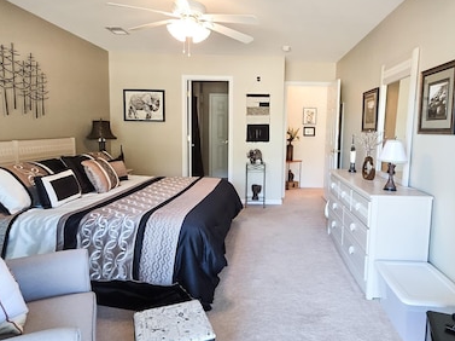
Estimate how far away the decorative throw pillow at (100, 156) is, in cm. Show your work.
Endpoints: (82, 153), (113, 158)
Real span ~ 38.7 cm
Span in pixels = sqrt((113 - 82)**2 + (158 - 153)**2) = 31 px
Focal length ~ 300 px
Depth = focal length * real span / span in pixels = 300 * 38.7 / 31 = 374.5 cm
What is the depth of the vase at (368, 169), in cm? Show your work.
Endpoints: (368, 155), (368, 180)
Real span ~ 24.3 cm
Span in pixels = 180 - 155 = 25 px
Depth = focal length * real span / span in pixels = 300 * 24.3 / 25 = 291.6 cm
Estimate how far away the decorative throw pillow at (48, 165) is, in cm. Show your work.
Endpoints: (34, 162), (67, 169)
Real span ~ 33.5 cm
Span in pixels = sqrt((67 - 34)**2 + (169 - 162)**2) = 34 px
Depth = focal length * real span / span in pixels = 300 * 33.5 / 34 = 295.6 cm
